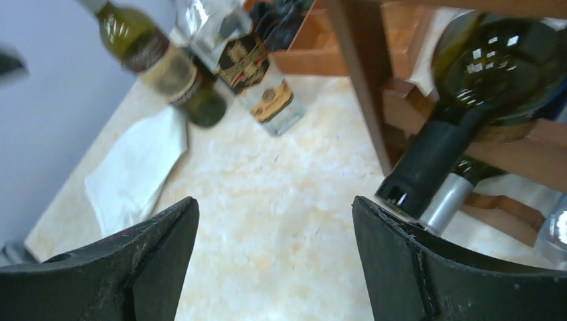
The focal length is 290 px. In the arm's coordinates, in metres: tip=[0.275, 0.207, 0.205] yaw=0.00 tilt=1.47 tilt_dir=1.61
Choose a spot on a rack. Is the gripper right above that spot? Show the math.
Rack: at (524, 148)
Where the gripper would land: (357, 278)
Gap right in the picture ≈ 0.127 m
Gap up in the picture ≈ 0.026 m
Picture right, in the arm's axes = (cos(yaw), sin(yaw)) = (cos(0.00), sin(0.00)) = (1.000, 0.000)
Picture up, in the arm's axes = (-sin(yaw), cos(yaw)) = (0.000, 1.000)
Move = gap right * picture right + gap up * picture up = 0.127 * (1.000, 0.000) + 0.026 * (0.000, 1.000) = (0.127, 0.026) m
New position = tip + move = (0.275, 0.207) + (0.127, 0.026) = (0.402, 0.233) m
Distance to move = sqrt(0.127^2 + 0.026^2) = 0.130 m
Lined up (within 0.02 m)? 0.130 >= 0.02, so no
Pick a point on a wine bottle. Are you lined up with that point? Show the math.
Wine bottle: at (497, 63)
Where the gripper would land: (357, 278)
Gap right in the picture ≈ 0.124 m
Gap up in the picture ≈ 0.065 m
Picture right, in the arm's axes = (cos(yaw), sin(yaw)) = (cos(0.00), sin(0.00)) = (1.000, 0.000)
Picture up, in the arm's axes = (-sin(yaw), cos(yaw)) = (0.000, 1.000)
Move = gap right * picture right + gap up * picture up = 0.124 * (1.000, 0.000) + 0.065 * (0.000, 1.000) = (0.124, 0.065) m
New position = tip + move = (0.275, 0.207) + (0.124, 0.065) = (0.399, 0.272) m
Distance to move = sqrt(0.124^2 + 0.065^2) = 0.140 m
Lined up (within 0.02 m)? 0.140 >= 0.02, so no
